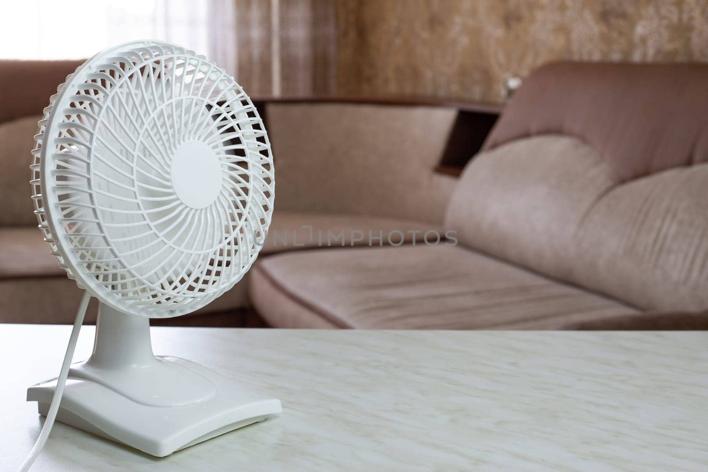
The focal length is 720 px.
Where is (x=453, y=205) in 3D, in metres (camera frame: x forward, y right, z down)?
(2.22, 0.31, -0.09)

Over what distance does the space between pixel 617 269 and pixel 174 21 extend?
114 inches

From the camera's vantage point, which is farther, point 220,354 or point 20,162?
point 20,162

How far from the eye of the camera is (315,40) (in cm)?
405

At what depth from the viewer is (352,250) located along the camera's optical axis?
2.17 meters

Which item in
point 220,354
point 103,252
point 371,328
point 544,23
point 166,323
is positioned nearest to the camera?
point 103,252

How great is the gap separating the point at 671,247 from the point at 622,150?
345mm

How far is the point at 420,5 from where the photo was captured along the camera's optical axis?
3330mm

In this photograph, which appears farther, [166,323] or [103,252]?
[166,323]

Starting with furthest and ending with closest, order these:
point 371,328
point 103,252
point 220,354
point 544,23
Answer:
point 544,23, point 371,328, point 220,354, point 103,252

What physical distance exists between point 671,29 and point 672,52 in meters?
0.07

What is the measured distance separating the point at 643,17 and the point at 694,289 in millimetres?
1129

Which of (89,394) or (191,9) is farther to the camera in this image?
(191,9)

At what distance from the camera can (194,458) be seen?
454mm

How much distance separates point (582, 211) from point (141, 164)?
1462mm

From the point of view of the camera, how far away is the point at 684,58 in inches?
82.7

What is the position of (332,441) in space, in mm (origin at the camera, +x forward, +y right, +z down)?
(480, -14, 138)

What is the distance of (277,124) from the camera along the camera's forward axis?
284 centimetres

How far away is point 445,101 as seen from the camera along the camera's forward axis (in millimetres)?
2676

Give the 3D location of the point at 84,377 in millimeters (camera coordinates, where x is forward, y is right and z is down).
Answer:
(506, -190, 100)

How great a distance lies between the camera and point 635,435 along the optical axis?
499mm

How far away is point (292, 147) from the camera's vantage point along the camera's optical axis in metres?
2.84

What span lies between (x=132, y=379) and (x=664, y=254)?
1.29 metres
